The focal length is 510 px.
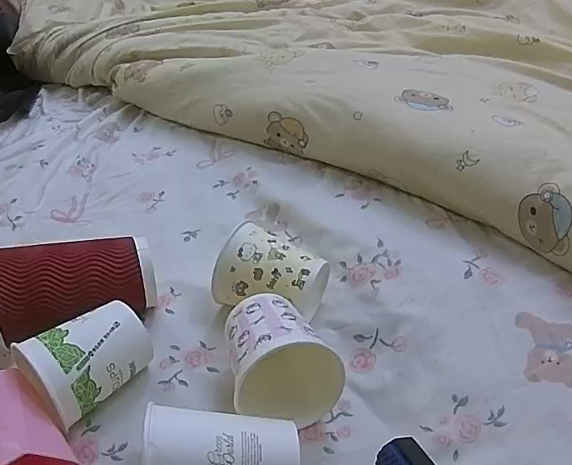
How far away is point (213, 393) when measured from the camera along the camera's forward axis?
0.334 metres

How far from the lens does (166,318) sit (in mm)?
396

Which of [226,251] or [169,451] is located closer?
[169,451]

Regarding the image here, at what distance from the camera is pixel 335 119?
0.505 metres

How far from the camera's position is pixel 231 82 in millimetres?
601

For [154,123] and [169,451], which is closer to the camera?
[169,451]

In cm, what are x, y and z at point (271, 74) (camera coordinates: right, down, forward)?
(-1.1, -18.2, 57.7)

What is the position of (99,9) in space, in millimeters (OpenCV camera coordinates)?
(-397, -526, 1048)

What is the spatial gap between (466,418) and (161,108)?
1.825ft

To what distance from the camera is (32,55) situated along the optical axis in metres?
0.927

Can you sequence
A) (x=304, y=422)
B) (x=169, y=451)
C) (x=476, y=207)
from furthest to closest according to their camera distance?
(x=476, y=207)
(x=304, y=422)
(x=169, y=451)

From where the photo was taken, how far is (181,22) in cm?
79.3

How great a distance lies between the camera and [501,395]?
1.004 ft

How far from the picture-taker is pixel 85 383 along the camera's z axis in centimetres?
29.3

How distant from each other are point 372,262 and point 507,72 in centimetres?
34.3

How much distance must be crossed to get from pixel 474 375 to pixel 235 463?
6.96 inches

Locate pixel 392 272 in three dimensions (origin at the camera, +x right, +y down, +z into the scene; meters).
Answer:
(0.085, 0.030, 0.401)

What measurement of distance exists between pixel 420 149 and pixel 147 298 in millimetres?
268

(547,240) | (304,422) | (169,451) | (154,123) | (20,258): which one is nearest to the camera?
(169,451)

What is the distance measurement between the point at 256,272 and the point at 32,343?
0.529 feet

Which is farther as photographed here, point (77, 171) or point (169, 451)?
point (77, 171)

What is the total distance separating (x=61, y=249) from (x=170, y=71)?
0.378 metres

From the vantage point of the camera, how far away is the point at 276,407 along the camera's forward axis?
296 mm
